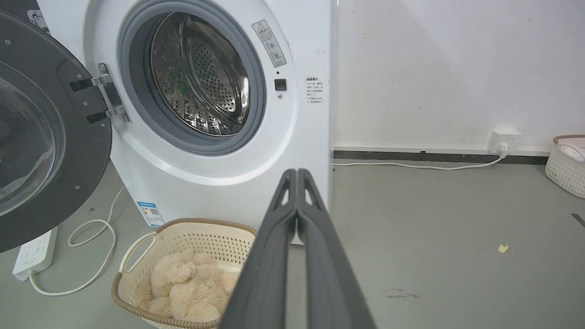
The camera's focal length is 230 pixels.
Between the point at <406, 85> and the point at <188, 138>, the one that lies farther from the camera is the point at <406, 85>.
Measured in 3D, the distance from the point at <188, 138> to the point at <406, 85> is eighty centimetres.
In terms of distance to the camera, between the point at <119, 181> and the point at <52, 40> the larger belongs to the point at <119, 181>.
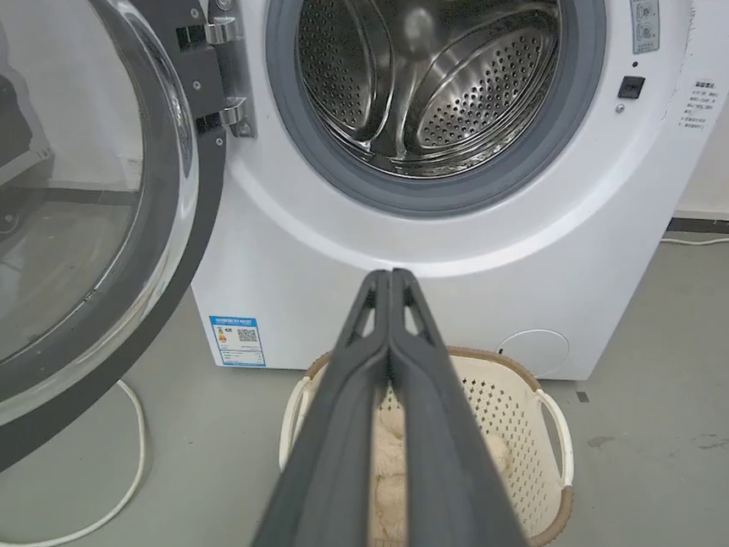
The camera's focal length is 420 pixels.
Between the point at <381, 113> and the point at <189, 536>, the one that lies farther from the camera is the point at <381, 113>.
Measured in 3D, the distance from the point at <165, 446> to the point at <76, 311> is thirty-five centimetres.
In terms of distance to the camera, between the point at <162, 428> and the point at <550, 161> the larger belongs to the point at <162, 428>.
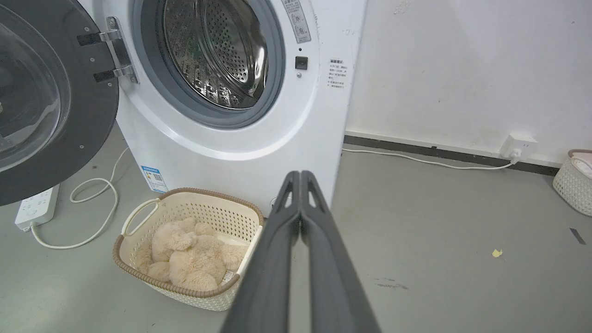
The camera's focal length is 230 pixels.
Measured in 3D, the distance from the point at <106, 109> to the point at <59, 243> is forty-eight centimetres.
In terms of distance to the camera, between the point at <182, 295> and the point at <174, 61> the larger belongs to the point at <174, 61>.
